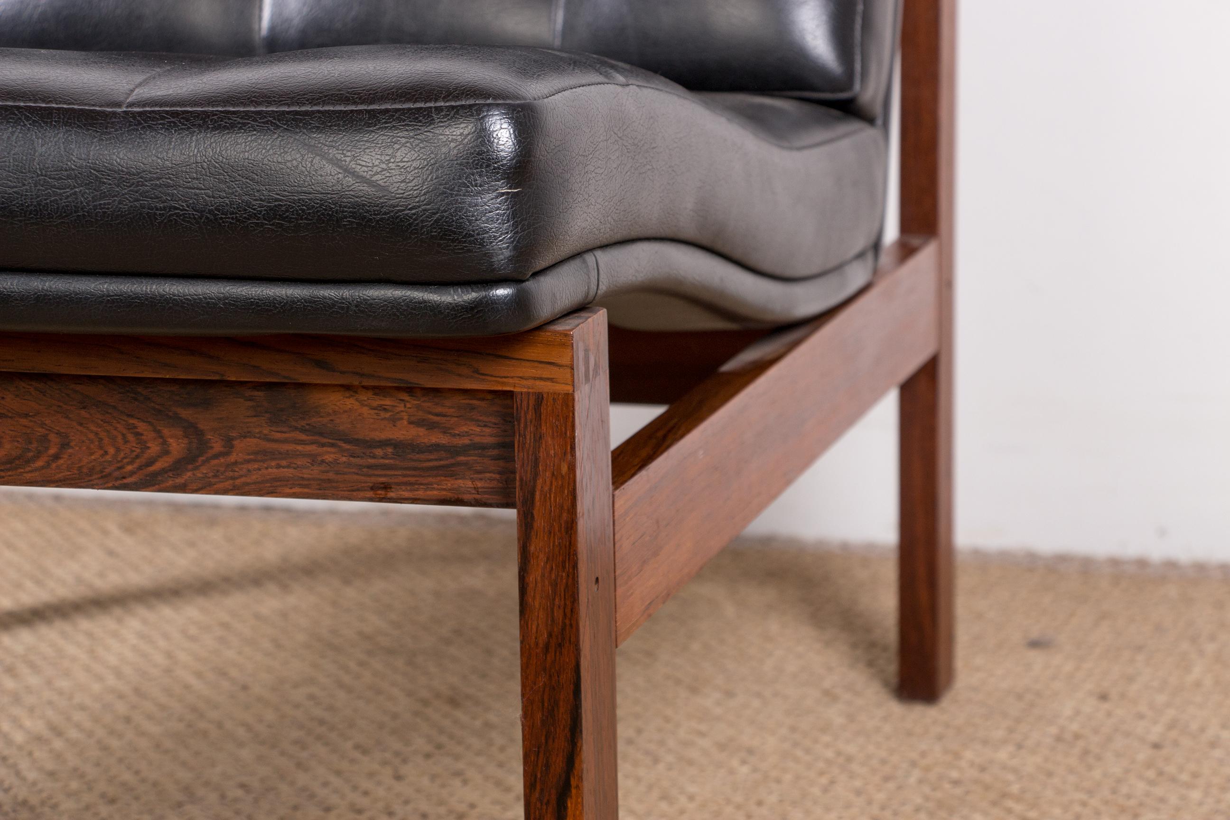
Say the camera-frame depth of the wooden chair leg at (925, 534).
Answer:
4.6 feet
